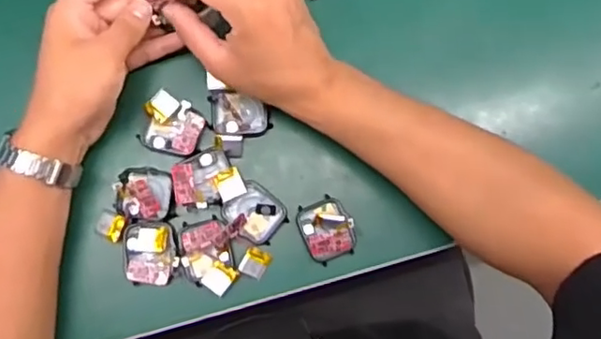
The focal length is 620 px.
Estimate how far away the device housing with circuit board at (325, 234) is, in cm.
47.1
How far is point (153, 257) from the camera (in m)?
0.46
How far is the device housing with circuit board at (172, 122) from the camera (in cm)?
47.2
